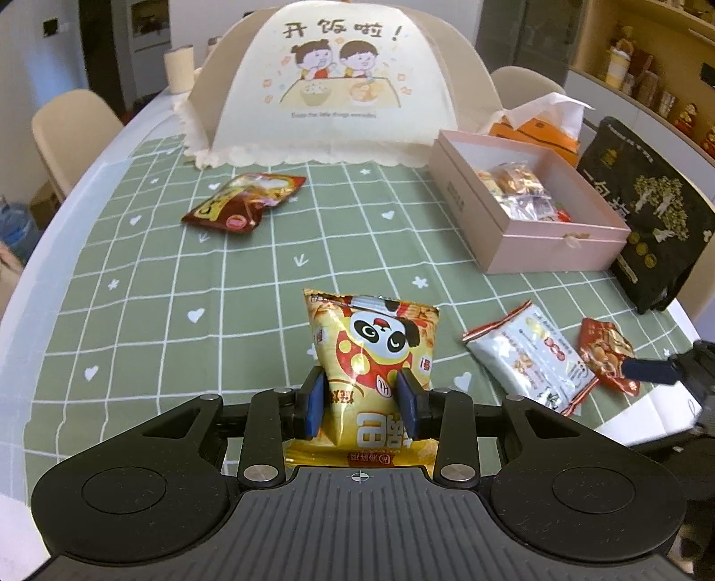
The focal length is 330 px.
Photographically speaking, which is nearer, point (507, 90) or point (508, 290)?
point (508, 290)

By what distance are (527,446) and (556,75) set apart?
5.614 feet

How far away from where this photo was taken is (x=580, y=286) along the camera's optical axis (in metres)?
0.317

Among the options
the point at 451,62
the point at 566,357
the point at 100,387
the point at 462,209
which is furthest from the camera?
the point at 451,62

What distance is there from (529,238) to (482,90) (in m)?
0.555

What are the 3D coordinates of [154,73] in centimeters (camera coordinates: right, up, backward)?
(-222.2, 241.6, -251.3)

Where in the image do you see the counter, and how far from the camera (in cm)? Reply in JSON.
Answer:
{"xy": [148, 286], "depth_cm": 26.6}

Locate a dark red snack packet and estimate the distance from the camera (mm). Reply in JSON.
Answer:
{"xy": [244, 201], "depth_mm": 327}

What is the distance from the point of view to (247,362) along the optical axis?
23.1 cm

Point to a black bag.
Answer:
[648,215]

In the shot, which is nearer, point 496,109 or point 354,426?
point 354,426

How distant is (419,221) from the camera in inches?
14.09

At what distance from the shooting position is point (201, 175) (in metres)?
0.394

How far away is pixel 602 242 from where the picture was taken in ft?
0.979

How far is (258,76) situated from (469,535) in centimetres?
52.3

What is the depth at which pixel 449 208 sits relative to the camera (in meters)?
0.380

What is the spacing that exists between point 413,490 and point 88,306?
332 mm

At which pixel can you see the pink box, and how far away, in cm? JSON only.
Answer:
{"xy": [554, 242], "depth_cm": 28.8}

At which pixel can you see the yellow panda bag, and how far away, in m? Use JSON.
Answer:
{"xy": [373, 353], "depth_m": 0.144}

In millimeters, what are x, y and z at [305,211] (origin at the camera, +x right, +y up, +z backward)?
(-58, 91, -351)

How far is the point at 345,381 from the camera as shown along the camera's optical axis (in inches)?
5.27

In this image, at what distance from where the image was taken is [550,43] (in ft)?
3.459
